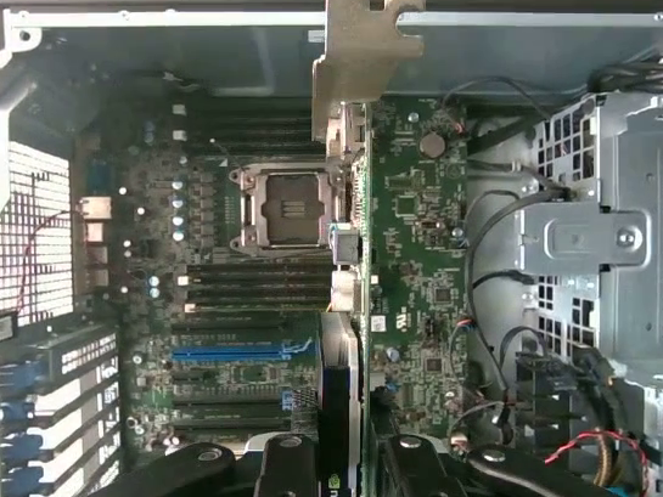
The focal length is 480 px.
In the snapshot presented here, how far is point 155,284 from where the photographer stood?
0.378 meters

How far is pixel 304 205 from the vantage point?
15.34 inches

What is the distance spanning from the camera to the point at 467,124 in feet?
1.342

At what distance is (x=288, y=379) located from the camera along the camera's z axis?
392 mm

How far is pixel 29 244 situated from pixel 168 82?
6.07 inches

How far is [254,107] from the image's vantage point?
0.388 metres

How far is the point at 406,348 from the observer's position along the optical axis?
1.300 ft

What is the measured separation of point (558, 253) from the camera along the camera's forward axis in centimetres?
31.9

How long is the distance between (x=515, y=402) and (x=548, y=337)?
0.220 ft

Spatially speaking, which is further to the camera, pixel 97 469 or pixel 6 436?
pixel 97 469

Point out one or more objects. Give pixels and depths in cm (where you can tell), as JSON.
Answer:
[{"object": "metal drive cage", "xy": [625, 242], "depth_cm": 32.1}, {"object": "motherboard", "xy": [235, 327], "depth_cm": 38.7}, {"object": "gpu", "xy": [414, 265], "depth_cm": 39.6}, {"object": "silver bracket", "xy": [365, 49]}, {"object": "CPU socket", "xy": [285, 205], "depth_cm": 38.9}]

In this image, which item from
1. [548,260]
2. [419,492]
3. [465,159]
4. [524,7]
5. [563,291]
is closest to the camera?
[419,492]

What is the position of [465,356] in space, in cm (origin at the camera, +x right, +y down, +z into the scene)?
(11.1, 9.0, 39.9)

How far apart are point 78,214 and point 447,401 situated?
0.328 meters

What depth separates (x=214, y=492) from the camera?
9.2 cm

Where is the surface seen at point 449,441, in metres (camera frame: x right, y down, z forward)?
(0.098, 0.161, 0.396)

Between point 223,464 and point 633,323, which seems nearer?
point 223,464

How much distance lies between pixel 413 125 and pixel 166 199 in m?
0.210
